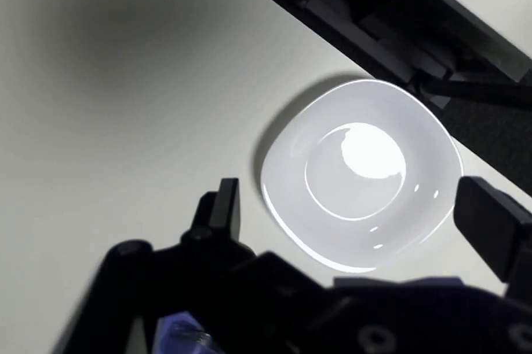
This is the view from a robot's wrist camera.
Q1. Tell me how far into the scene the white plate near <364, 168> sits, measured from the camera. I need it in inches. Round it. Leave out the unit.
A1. 19

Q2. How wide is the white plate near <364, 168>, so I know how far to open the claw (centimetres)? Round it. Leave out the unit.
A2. 21

